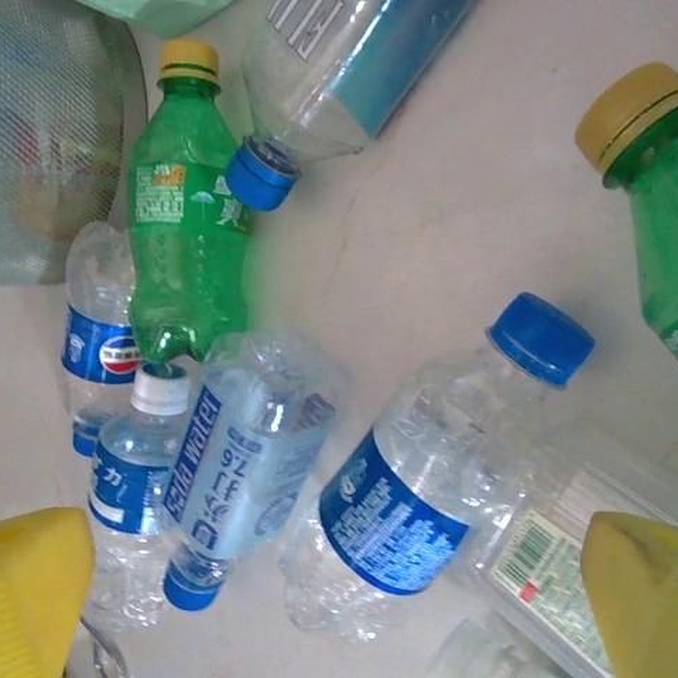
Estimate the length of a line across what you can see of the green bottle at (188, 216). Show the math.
Actual span ~ 15.5 cm
Endpoints: (186, 40), (190, 353)
Span in pixels = sqrt((190 - 186)**2 + (353 - 40)**2) = 313 px
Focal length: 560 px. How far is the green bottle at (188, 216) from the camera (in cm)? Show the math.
Distance = focal length * actual span / span in pixels = 560 * 15.5 / 313 = 27.7 cm
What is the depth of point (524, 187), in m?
0.210
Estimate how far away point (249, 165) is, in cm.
24.5
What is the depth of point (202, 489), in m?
0.256
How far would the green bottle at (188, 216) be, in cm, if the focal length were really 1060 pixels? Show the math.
Distance = focal length * actual span / span in pixels = 1060 * 15.5 / 313 = 52.5 cm
